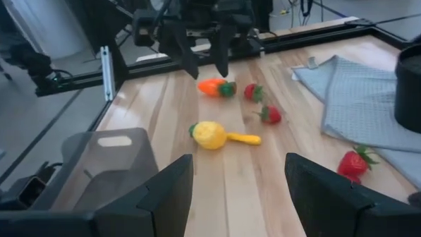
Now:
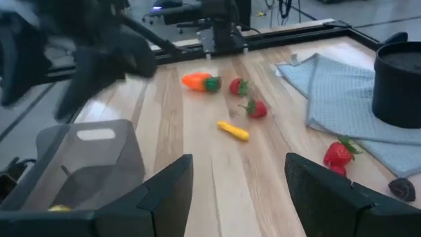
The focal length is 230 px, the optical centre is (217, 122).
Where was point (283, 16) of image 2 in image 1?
[304, 14]
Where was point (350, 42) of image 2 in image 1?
[374, 42]
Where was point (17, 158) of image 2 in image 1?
[47, 162]
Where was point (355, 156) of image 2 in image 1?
[372, 166]
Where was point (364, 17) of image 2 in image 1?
[396, 10]
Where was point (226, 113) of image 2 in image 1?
[240, 119]
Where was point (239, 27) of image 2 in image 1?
[256, 29]
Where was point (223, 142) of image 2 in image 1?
[235, 149]
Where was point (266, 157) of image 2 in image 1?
[278, 165]
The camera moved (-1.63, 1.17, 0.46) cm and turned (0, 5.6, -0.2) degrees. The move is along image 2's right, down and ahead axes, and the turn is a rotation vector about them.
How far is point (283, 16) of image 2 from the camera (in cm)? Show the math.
Match in image 1: (304, 14)
Lens distortion: small
Corrected for the turn = (304, 14) rotated by (0, -5.6, 0.2) degrees = (280, 18)
Disparity in x = 280 − 283 = -3 px, too small to triangulate
Depth by eye ≈ 145.1 cm
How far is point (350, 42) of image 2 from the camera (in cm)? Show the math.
Match in image 1: (374, 42)
Lens distortion: small
Corrected for the turn = (374, 42) rotated by (0, -5.6, 0.2) degrees = (343, 47)
Disparity in x = 343 − 350 = -7 px, too small to triangulate
Depth by eye ≈ 63.2 cm
